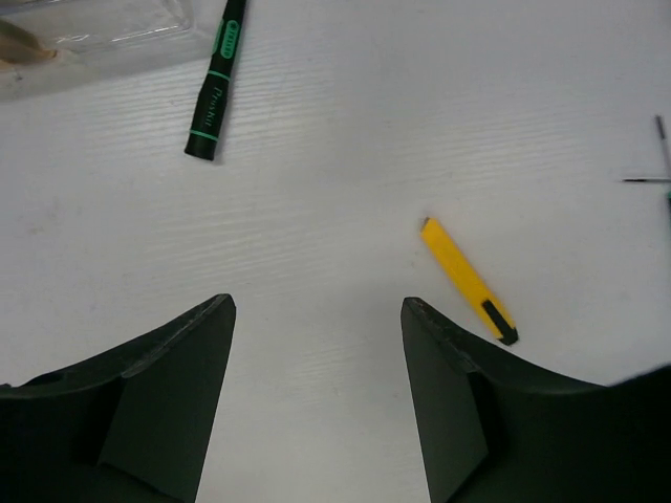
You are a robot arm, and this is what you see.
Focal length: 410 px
<question>Work out how far the black-and-green screwdriver at pixel (215, 89) is from the camera's viewpoint.</question>
<answer>~9.1 inches.</answer>
<question>The spot at (264, 93) — depth?</question>
<answer>~9.6 inches.</answer>
<question>Estimate how far from the lens the spot at (46, 216) is.</question>
<answer>~9.9 inches.</answer>
